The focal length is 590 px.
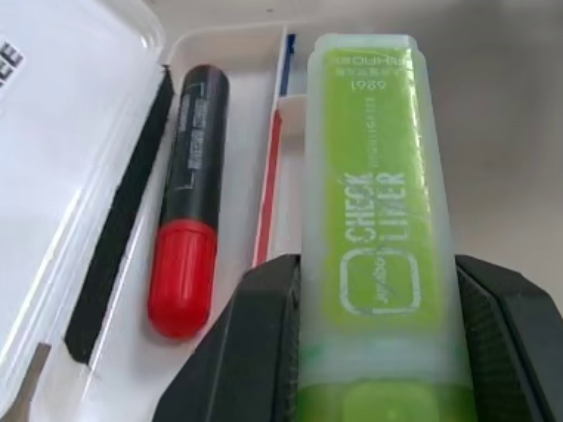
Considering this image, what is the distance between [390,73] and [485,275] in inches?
1.92

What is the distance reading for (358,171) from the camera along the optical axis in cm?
9.9

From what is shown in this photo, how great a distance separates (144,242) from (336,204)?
0.105 meters

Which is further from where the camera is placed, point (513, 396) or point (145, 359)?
point (145, 359)

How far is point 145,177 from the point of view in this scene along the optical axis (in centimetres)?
20.4

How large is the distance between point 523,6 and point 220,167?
17.9cm

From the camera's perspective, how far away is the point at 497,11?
276 mm

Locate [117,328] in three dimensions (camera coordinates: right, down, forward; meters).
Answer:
(-0.045, 0.032, 0.163)

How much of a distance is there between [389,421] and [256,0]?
279 millimetres

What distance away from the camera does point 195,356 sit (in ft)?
0.237

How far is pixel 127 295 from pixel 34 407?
4.5 centimetres

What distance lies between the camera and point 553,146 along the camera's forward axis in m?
0.201

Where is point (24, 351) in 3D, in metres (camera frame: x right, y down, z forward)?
(-0.061, 0.034, 0.143)

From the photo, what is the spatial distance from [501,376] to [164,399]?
4.0 cm

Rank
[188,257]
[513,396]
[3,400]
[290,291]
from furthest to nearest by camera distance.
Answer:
[188,257], [3,400], [290,291], [513,396]

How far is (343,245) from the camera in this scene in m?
0.090

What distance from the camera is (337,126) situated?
107 mm

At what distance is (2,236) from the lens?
0.529 feet

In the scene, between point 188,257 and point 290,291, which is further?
point 188,257

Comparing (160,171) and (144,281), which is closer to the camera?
(144,281)

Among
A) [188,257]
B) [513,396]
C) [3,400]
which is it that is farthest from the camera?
[188,257]

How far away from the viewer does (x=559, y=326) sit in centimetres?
7.1

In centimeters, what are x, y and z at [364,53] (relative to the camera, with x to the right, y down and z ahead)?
(1.7, -3.2, 12.0)
